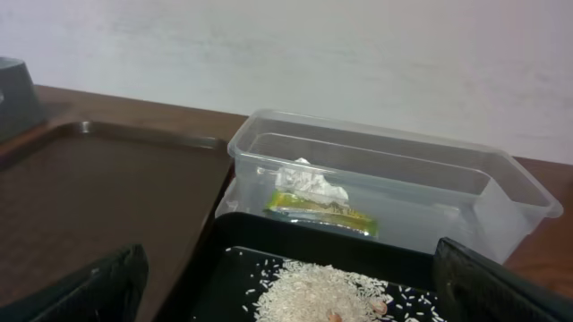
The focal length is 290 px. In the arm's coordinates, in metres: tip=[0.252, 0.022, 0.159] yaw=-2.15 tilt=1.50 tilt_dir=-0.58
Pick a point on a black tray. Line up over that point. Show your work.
Black tray: pixel (208, 298)
Spot straight below the gripper: below the picture
Error right in the picture ≈ -0.056 m
Error up in the picture ≈ 0.100 m
Picture right, in the arm's axes = (cos(yaw), sin(yaw)) = (cos(-2.15), sin(-2.15)) = (-0.547, -0.837)
Picture up, in the arm's axes = (-sin(yaw), cos(yaw)) = (0.837, -0.547)
Move = error right × picture right + error up × picture up = -0.056 × (-0.547, -0.837) + 0.100 × (0.837, -0.547) = (0.114, -0.008) m
New position = tip + move = (0.252, 0.022) + (0.114, -0.008) = (0.366, 0.014) m
Distance to move = √(0.114² + (-0.008)²) = 0.114 m
Lined up already (within 0.02 m)? 0.114 ≥ 0.02, so no
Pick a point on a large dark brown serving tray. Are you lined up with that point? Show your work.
Large dark brown serving tray: pixel (110, 186)
Spot straight below the gripper: below the picture
Error right in the picture ≈ -0.217 m
Error up in the picture ≈ 0.246 m
Picture right, in the arm's axes = (cos(yaw), sin(yaw)) = (cos(-2.15), sin(-2.15)) = (-0.547, -0.837)
Picture up, in the arm's axes = (-sin(yaw), cos(yaw)) = (0.837, -0.547)
Move = error right × picture right + error up × picture up = -0.217 × (-0.547, -0.837) + 0.246 × (0.837, -0.547) = (0.325, 0.047) m
New position = tip + move = (0.252, 0.022) + (0.325, 0.047) = (0.577, 0.069) m
Distance to move = √(0.325² + 0.047²) = 0.328 m
Lined up (within 0.02 m)? 0.328 ≥ 0.02, so no
